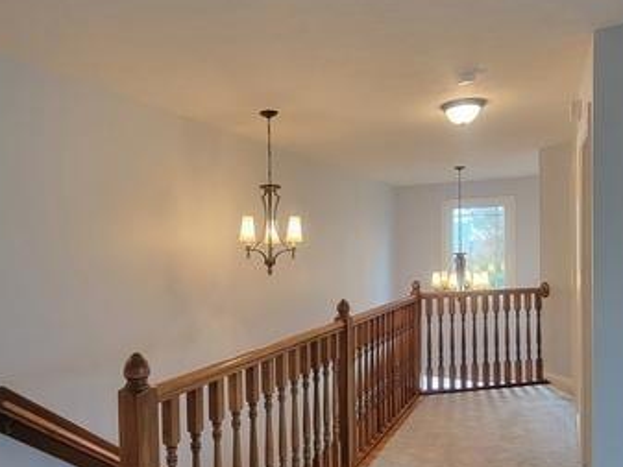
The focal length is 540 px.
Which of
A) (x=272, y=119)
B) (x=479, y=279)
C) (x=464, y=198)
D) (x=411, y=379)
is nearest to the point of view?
(x=272, y=119)

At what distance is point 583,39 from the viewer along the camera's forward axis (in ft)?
8.45

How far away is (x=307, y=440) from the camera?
2567mm

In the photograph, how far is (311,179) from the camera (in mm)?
5387

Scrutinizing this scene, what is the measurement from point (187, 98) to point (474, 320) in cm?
349

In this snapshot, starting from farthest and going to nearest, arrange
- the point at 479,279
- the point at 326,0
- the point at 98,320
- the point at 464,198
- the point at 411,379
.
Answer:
the point at 464,198, the point at 479,279, the point at 411,379, the point at 98,320, the point at 326,0

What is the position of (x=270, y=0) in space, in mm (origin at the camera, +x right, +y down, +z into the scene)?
(-159, -854, 2049)

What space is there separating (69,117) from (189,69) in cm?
67

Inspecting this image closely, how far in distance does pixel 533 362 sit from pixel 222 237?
3347 millimetres

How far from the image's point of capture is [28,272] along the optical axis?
245cm

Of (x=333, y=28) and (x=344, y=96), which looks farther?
(x=344, y=96)

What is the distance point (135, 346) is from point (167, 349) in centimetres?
29

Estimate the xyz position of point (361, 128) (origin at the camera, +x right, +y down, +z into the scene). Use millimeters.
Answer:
(361, -784, 4194)

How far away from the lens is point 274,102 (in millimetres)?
3387

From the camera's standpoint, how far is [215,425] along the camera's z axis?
184 centimetres

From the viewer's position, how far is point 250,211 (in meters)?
4.42

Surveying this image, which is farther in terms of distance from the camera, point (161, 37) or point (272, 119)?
point (272, 119)

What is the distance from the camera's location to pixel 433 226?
7702 mm

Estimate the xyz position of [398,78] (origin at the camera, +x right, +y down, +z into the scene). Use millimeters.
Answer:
(454, -826, 3020)

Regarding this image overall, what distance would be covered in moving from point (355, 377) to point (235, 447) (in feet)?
4.60

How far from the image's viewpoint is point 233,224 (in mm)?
4172

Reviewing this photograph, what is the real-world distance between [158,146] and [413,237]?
16.7ft

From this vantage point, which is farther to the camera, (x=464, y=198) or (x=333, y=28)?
(x=464, y=198)
